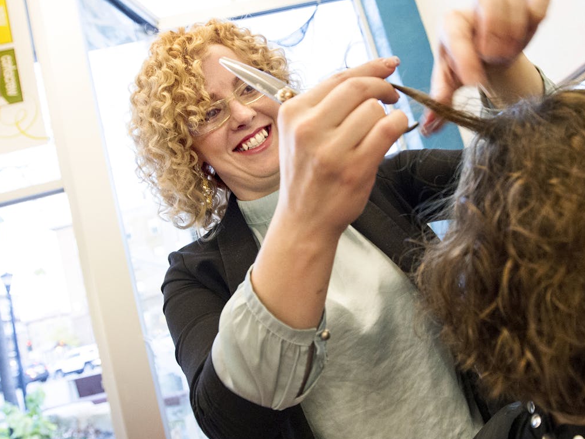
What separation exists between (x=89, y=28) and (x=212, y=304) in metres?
1.60

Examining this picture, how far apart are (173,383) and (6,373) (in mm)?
731

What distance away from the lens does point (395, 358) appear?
0.88 m

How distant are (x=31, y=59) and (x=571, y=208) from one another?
189 centimetres

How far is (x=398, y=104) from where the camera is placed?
2.42 m

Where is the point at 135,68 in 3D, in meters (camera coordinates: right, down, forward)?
(-0.68, -0.65, 2.35)

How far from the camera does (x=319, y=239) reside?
0.53 meters

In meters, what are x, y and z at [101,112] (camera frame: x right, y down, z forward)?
(-0.71, -0.40, 2.01)

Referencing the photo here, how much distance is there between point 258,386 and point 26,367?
200 cm

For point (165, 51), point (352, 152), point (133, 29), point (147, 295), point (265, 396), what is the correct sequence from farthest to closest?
point (133, 29)
point (147, 295)
point (165, 51)
point (265, 396)
point (352, 152)

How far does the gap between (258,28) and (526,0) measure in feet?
7.42

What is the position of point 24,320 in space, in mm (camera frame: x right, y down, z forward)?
(-1083, 409, 2197)

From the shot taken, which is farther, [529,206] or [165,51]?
[165,51]

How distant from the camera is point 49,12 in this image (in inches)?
74.7

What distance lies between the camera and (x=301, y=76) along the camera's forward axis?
132 cm

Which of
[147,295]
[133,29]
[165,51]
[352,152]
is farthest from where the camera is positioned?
[133,29]

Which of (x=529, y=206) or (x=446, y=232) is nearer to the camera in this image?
(x=529, y=206)

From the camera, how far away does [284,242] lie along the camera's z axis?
528 millimetres

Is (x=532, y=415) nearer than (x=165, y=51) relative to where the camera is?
Yes

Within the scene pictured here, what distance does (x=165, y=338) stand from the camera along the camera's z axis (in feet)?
6.65

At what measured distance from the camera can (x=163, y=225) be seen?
220 centimetres

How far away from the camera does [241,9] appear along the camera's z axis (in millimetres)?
2667

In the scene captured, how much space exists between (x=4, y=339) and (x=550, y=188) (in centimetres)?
226
